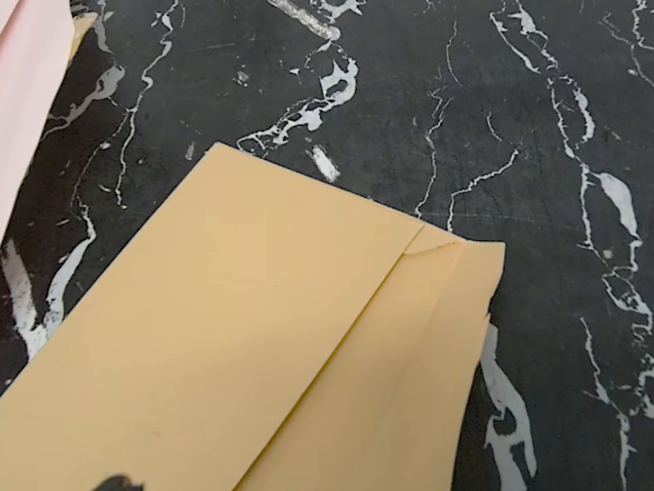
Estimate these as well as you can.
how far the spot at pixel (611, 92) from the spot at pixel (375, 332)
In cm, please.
About 13.4cm.
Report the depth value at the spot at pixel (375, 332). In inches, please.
About 7.5in.
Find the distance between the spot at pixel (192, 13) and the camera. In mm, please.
About 298mm.
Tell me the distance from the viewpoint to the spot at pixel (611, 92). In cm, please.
About 22.3cm.
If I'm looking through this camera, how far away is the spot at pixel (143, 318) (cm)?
About 21.2cm.
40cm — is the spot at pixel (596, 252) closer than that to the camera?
Yep.
